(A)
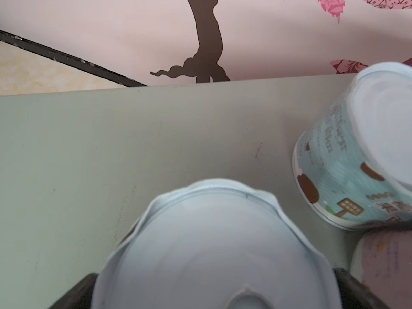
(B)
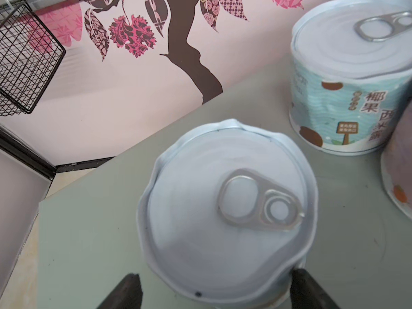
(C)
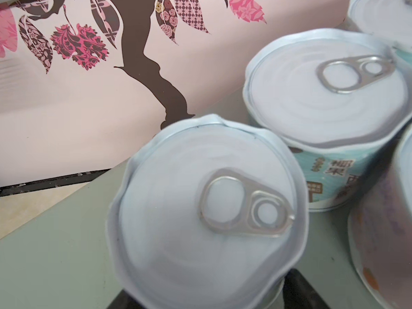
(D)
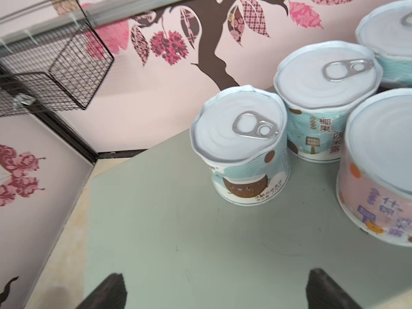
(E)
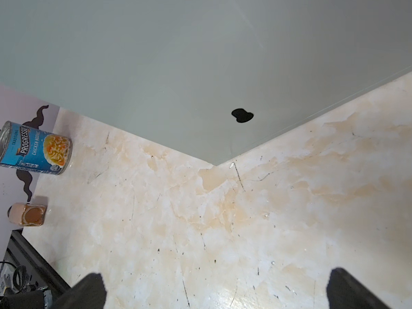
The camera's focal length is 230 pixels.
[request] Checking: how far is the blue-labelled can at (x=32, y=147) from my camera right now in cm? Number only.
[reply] 47.4
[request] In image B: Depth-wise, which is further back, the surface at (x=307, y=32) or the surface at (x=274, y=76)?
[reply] surface at (x=274, y=76)
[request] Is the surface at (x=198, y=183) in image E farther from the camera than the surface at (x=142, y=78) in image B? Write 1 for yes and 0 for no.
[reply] 0
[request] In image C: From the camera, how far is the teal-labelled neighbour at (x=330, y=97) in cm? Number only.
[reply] 10.1
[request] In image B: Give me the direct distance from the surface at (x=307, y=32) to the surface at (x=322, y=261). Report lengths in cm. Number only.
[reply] 12.5
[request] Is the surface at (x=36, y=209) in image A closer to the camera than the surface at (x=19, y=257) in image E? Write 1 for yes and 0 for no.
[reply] 1
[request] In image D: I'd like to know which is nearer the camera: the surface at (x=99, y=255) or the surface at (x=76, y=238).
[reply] surface at (x=99, y=255)
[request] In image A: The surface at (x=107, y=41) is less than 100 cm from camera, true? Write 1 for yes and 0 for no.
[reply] 1
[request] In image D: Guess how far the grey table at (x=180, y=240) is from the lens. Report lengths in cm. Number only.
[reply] 20.4
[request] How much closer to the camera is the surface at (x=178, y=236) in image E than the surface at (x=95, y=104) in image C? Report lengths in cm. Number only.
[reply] 21.1
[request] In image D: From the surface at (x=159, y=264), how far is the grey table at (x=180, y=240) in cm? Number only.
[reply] 2.4
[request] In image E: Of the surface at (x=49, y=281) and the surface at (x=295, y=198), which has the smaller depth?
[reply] surface at (x=295, y=198)
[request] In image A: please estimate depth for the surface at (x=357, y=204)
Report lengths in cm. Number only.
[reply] 12.4
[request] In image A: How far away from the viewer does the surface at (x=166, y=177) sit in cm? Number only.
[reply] 14.6
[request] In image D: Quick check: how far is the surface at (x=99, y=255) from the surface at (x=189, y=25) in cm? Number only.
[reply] 42.5
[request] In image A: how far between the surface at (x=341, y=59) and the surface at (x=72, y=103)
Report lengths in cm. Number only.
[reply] 44.8
